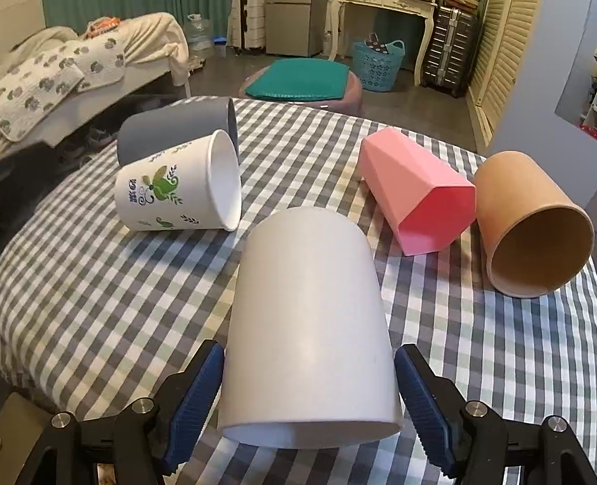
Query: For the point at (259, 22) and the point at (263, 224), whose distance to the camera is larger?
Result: The point at (259, 22).
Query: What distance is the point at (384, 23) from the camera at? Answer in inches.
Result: 75 in.
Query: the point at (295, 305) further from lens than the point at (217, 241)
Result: No.
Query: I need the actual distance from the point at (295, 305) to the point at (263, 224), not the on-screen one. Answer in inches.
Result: 2 in.
